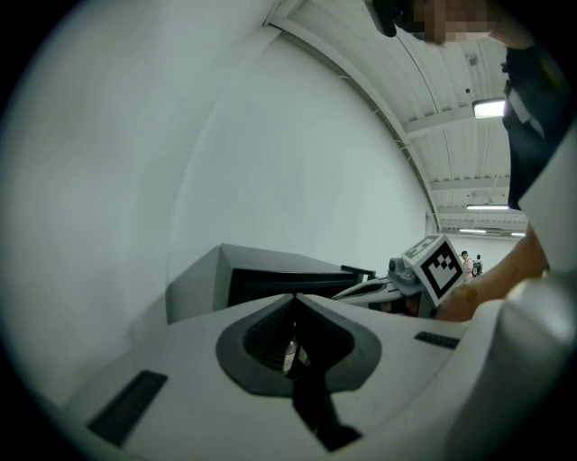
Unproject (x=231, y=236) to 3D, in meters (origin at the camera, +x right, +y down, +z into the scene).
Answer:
(-0.236, 0.029, 0.512)

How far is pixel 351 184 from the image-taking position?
0.88 m

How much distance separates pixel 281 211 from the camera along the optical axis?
2.034 ft

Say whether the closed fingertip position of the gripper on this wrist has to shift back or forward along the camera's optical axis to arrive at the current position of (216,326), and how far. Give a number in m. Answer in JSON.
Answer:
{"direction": "back", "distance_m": 0.055}

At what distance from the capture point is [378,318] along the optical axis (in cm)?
6.2

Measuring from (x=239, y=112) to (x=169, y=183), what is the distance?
43.8 cm

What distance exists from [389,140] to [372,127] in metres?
0.48

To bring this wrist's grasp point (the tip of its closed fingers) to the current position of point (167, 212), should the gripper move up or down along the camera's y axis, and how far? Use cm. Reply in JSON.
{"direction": "up", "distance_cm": 10.5}

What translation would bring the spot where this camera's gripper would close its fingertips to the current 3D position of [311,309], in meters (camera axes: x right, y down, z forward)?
(0.005, -0.001, -0.029)

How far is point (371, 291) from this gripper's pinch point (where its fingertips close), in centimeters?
16.3

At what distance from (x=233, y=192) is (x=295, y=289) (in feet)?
1.43

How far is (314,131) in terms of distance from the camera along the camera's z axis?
0.70m

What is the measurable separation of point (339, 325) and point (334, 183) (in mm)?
837

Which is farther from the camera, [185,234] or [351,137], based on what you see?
[351,137]

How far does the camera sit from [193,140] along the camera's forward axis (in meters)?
0.37

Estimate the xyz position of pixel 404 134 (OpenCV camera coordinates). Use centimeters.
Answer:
(149.2, -125.1, 126.6)

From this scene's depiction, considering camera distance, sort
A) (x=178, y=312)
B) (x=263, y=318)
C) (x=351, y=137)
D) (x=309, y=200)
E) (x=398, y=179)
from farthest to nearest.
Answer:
(x=398, y=179) > (x=351, y=137) > (x=309, y=200) > (x=178, y=312) > (x=263, y=318)

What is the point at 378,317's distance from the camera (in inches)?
2.49

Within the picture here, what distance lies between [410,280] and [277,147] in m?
0.68

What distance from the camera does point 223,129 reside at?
45.6cm

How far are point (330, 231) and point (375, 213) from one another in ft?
1.94

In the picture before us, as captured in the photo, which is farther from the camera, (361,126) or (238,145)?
(361,126)

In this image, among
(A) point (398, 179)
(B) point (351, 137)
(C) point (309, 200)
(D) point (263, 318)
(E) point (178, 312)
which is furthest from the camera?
(A) point (398, 179)

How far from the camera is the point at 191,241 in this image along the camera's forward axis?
435 mm

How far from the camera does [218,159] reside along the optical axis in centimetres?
46.5

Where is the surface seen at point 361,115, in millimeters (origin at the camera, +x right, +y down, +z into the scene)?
(682, -1097, 999)

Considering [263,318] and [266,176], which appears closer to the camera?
[263,318]
